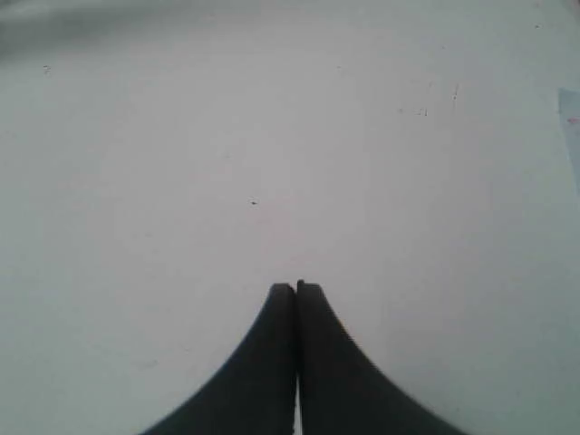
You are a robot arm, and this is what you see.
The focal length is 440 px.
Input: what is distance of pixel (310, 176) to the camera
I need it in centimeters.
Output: The depth is 29.2 cm.
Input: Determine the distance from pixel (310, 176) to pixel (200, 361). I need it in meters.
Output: It's about 0.132 m.
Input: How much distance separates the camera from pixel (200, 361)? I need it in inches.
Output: It's 8.6 in away.
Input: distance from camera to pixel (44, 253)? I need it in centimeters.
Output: The depth is 27.7 cm.
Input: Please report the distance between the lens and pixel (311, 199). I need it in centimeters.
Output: The camera is 27.9 cm from pixel (311, 199).
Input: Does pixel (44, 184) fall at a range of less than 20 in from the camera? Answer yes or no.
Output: yes
